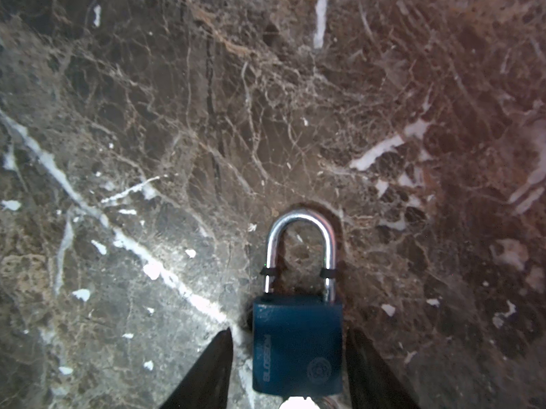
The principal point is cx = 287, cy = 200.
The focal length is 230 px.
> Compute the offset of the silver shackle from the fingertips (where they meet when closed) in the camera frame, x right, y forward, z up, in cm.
(1.0, 0.7, 4.9)
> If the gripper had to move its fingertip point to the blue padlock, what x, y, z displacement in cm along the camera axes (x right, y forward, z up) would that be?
(0.5, -0.2, 0.9)
